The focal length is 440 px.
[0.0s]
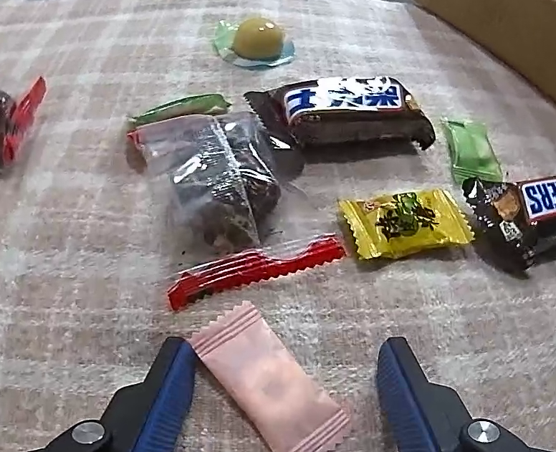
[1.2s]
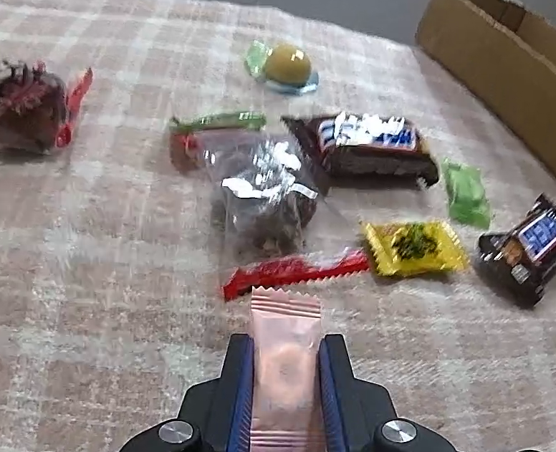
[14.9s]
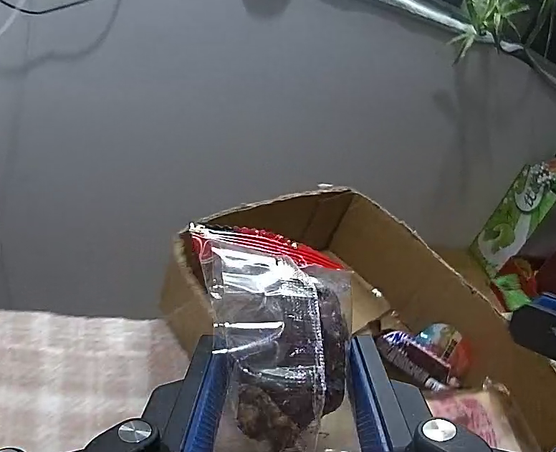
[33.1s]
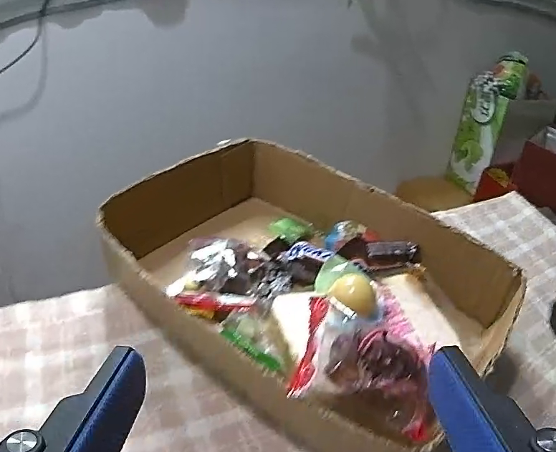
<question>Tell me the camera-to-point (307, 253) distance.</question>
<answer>About 0.312 m</answer>
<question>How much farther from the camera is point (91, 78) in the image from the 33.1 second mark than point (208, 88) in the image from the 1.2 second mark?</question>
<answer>0.341 m</answer>
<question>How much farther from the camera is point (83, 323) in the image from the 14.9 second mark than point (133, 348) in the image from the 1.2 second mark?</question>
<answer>0.111 m</answer>
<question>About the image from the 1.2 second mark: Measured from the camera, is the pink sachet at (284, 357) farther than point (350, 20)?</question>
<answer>No</answer>
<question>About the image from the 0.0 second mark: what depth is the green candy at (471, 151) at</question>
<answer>About 0.181 m</answer>
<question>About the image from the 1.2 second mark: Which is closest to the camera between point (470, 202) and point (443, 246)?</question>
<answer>Point (443, 246)</answer>
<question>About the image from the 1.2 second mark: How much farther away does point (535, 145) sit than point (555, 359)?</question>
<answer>About 0.114 m</answer>
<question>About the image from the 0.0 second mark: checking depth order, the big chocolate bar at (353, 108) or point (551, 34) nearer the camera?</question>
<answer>The big chocolate bar at (353, 108)</answer>
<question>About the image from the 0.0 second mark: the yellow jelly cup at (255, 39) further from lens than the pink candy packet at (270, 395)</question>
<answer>Yes</answer>
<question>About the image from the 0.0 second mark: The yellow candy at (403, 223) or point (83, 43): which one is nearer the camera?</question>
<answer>The yellow candy at (403, 223)</answer>
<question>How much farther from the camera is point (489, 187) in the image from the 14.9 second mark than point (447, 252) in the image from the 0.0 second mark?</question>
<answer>0.670 m</answer>
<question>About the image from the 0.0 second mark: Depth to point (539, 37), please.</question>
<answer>About 0.217 m</answer>
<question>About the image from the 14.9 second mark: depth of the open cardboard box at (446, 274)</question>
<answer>About 0.290 m</answer>
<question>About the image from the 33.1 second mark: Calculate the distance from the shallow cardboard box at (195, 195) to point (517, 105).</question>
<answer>About 0.716 m</answer>
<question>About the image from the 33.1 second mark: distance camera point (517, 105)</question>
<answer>About 0.766 m</answer>
